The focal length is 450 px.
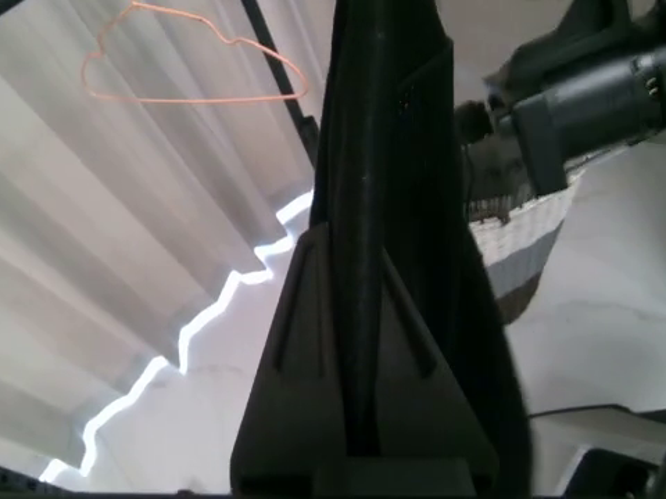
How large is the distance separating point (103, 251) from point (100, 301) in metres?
0.175

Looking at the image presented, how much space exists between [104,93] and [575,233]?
1.383 metres

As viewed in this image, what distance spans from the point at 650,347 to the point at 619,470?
49.4 cm

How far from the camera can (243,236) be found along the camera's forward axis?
67.95 inches

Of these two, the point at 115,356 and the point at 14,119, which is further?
the point at 115,356

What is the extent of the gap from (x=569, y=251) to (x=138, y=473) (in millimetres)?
1411

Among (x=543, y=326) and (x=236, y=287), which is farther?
(x=236, y=287)

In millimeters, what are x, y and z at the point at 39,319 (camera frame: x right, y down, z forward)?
(-892, 214, 1286)

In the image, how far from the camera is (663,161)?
55.91 inches

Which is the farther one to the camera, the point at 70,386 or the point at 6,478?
the point at 70,386

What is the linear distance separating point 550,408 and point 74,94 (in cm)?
141.5

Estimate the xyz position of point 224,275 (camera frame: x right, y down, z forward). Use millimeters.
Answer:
(-417, 100, 1685)

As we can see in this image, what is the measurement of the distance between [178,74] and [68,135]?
0.354 metres

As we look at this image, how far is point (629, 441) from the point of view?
0.777 metres

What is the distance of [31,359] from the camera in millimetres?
1315

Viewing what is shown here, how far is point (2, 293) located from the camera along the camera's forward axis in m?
1.175

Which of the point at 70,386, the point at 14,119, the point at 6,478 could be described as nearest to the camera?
the point at 6,478

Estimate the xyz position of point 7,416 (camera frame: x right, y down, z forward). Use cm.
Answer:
(-102.1, 52.7, 131.2)

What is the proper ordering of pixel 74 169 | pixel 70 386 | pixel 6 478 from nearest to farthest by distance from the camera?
pixel 6 478
pixel 74 169
pixel 70 386

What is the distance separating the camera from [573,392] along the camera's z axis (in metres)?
1.088

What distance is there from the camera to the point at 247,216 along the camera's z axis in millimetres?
1629

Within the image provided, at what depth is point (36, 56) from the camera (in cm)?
101.2

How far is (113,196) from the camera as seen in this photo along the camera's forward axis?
1317 millimetres
